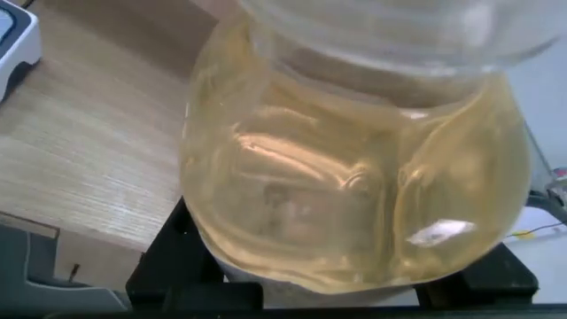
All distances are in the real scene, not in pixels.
| distance from the spot at [69, 56] to the spot at [21, 139] | 0.135 meters. |
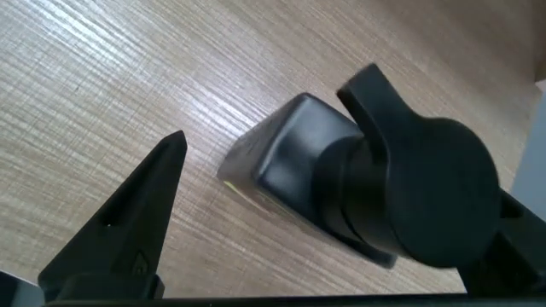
| distance from the spot at [442, 89] to the spot at [182, 18] | 0.224 meters. |
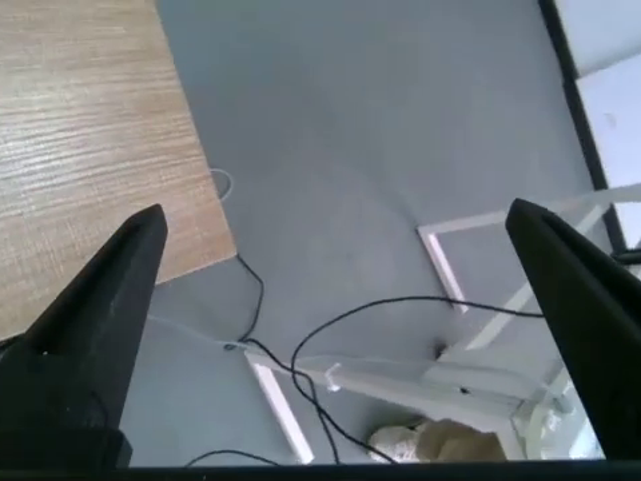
| distance from the spot at [18, 23] to the spot at [16, 250] | 0.130 meters. |
